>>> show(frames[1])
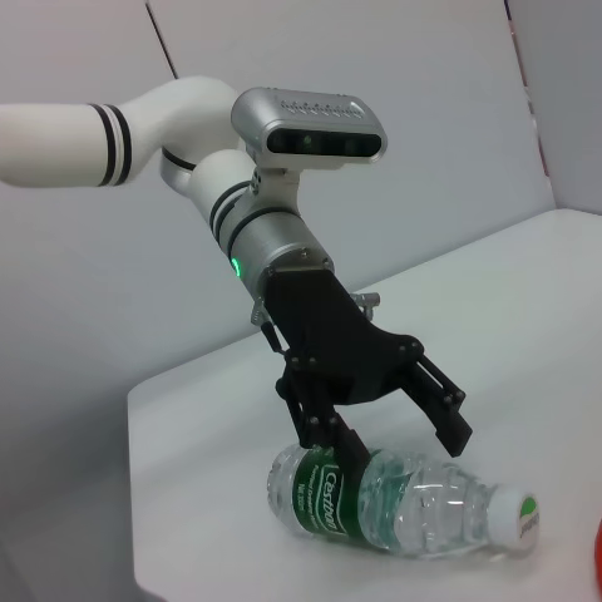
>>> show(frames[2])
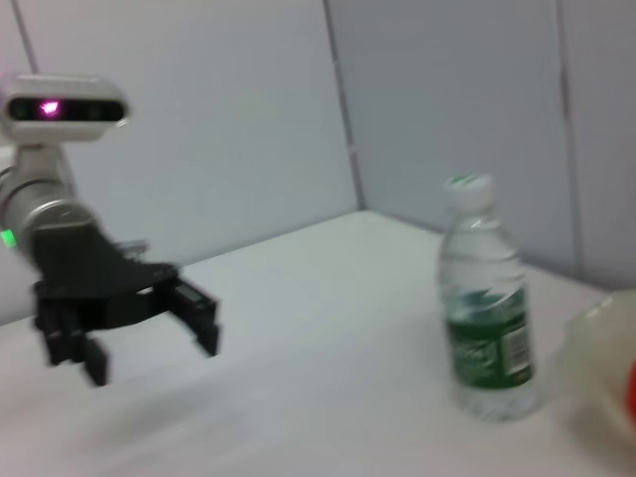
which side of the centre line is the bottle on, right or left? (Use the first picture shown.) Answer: Right.
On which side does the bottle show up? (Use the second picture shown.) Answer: Right.
